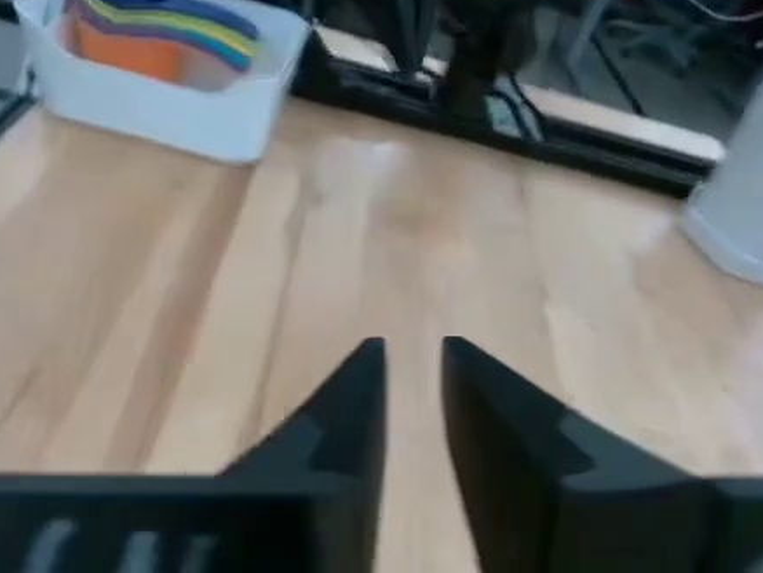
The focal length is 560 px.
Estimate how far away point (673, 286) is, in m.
0.463
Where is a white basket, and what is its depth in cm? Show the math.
Position in the image: (211, 122)
Endpoints: (19, 18), (284, 95)
Size in the image = √((284 − 19)² + (95 − 18)²) = 276 px
Actual size ≈ 18.9 cm
Depth = focal length × actual size ÷ size in the image = 560 × 18.9 ÷ 276 = 38.3 cm
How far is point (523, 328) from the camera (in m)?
0.386
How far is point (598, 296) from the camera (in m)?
0.429
